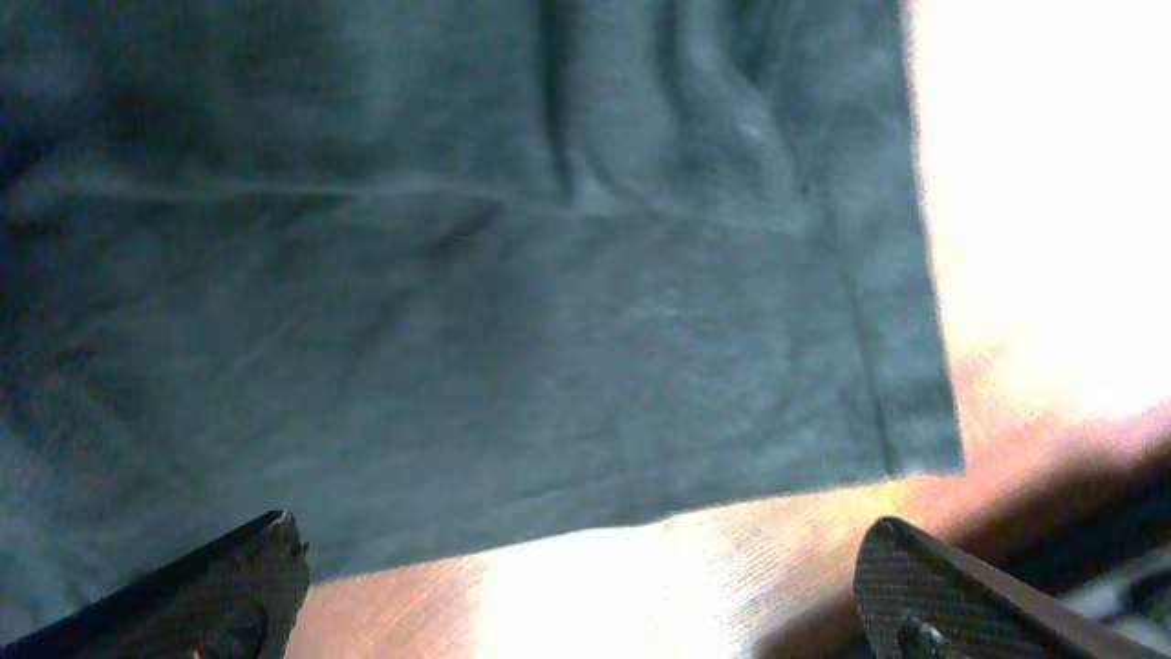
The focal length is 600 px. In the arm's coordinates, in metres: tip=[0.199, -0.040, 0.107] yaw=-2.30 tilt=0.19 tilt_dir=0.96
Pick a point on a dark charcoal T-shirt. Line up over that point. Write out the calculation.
Dark charcoal T-shirt: at (465, 280)
Where the gripper would land: (648, 279)
Gap right in the picture: about -0.065 m
Gap up in the picture: about -0.005 m
Picture right, in the arm's axes = (cos(yaw), sin(yaw)) = (cos(-2.30), sin(-2.30)) = (-0.666, -0.746)
Picture up, in the arm's axes = (-sin(yaw), cos(yaw)) = (0.746, -0.666)
Move = gap right * picture right + gap up * picture up = -0.065 * (-0.666, -0.746) + (-0.005) * (0.746, -0.666) = (0.040, 0.052) m
New position = tip + move = (0.199, -0.040) + (0.040, 0.052) = (0.239, 0.012) m
Distance to move = sqrt(0.040^2 + 0.052^2) = 0.066 m
Lined up already (within 0.02 m)? 0.066 >= 0.02, so no
